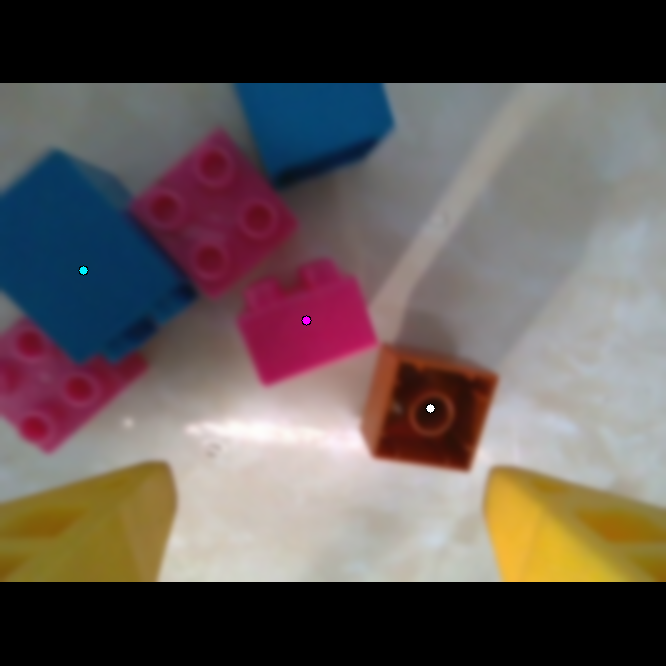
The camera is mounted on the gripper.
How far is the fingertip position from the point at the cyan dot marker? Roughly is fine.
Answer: 74 mm.
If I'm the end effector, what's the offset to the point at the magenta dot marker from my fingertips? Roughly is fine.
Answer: 6 mm to the left / 31 mm up / 23 mm forward.
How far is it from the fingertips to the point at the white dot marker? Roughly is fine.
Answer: 50 mm.
